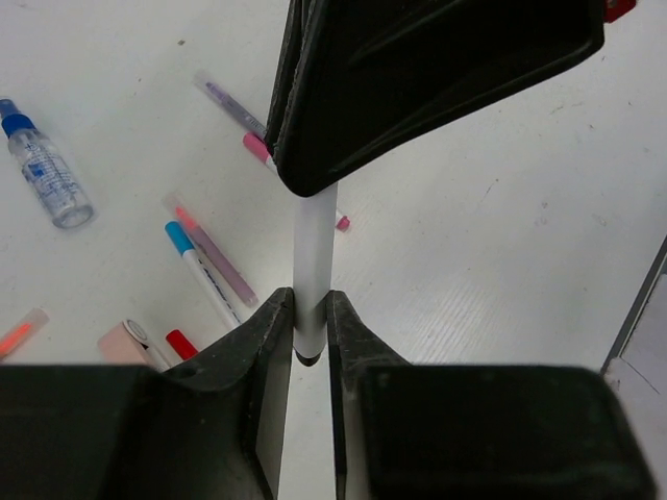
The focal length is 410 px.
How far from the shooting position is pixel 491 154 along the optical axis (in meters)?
0.381

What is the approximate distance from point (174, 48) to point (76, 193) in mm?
172

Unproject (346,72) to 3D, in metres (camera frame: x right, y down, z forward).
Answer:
(0.005, -0.042, 0.093)

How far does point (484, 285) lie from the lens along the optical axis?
1.146 ft

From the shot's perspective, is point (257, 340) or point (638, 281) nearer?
point (257, 340)

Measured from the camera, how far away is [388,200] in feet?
1.197

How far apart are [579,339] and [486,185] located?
0.153 metres

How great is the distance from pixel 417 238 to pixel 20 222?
1.119 ft

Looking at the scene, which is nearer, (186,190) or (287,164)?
(287,164)

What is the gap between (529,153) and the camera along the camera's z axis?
1.255 feet

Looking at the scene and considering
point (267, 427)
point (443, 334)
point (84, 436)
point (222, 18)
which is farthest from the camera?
point (222, 18)

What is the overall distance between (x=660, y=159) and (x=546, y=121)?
0.113 metres

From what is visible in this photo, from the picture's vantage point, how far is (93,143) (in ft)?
1.202

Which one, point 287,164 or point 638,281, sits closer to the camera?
point 287,164

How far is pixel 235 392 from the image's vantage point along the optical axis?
0.061 metres

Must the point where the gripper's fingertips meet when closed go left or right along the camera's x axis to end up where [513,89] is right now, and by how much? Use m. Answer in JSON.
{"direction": "right", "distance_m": 0.050}

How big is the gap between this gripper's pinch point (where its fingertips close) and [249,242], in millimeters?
211

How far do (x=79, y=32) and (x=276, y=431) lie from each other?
450 mm

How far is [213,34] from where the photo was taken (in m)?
0.400

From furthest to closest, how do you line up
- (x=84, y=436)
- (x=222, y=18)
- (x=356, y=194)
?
(x=222, y=18) > (x=356, y=194) > (x=84, y=436)

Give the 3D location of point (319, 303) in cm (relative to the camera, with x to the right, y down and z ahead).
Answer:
(-0.2, 1.7, 14.0)

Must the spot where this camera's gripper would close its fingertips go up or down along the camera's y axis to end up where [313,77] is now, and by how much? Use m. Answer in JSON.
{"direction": "up", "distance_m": 0.057}

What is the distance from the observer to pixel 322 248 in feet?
0.423

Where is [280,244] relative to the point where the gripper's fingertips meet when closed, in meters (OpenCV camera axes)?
(-0.033, -0.025, 0.201)

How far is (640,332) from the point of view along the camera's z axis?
13.59 inches

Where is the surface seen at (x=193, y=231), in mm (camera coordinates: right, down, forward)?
(-111, -19, 342)

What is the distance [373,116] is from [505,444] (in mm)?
85
